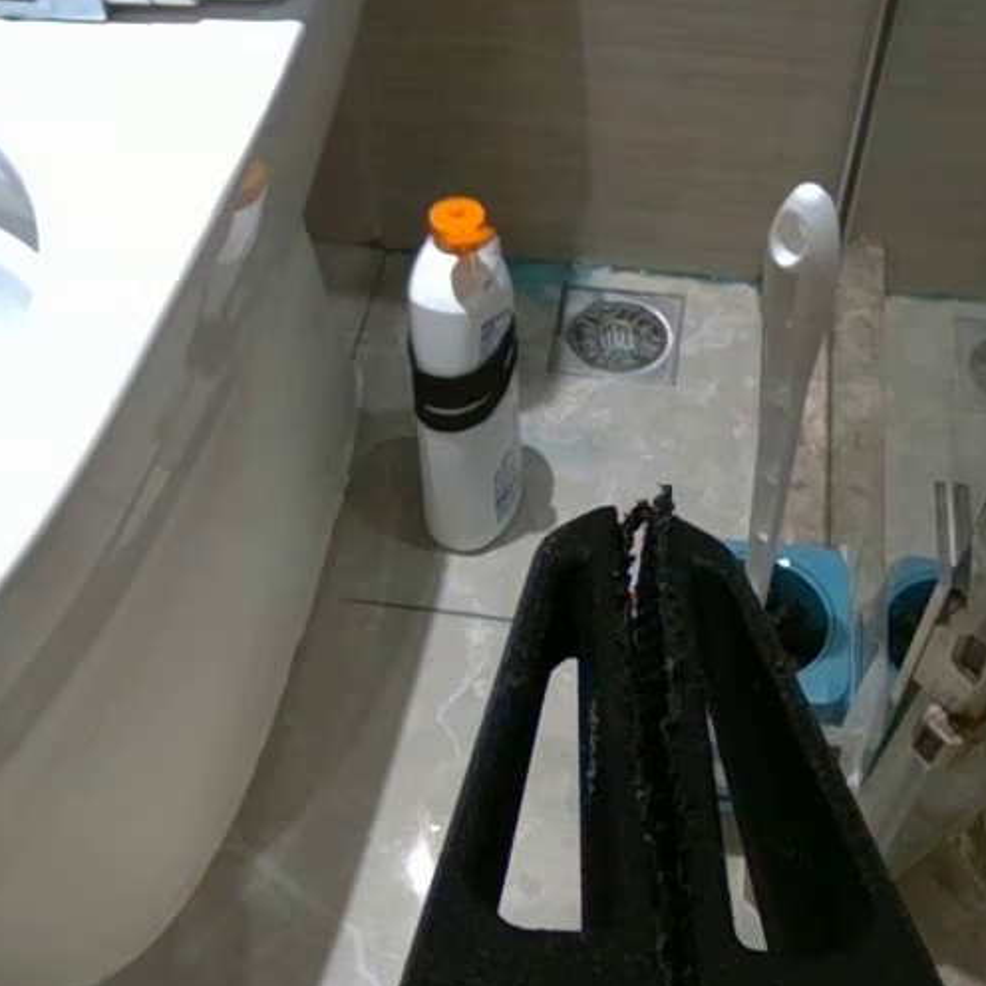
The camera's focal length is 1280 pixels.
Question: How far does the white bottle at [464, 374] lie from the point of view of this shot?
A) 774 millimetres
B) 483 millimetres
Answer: A

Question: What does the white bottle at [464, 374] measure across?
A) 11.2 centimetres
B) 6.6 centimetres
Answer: B

